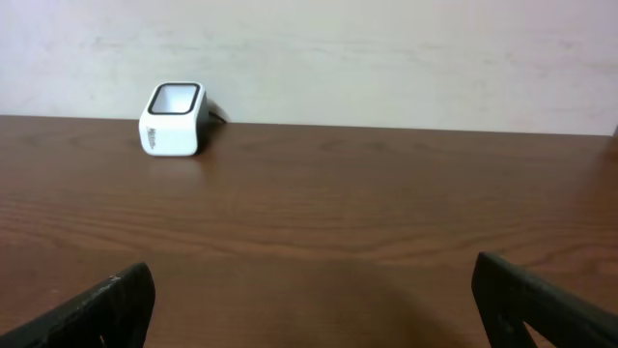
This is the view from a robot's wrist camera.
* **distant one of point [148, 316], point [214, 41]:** point [214, 41]
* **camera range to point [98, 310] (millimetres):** 70
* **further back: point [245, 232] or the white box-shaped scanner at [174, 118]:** white box-shaped scanner at [174, 118]
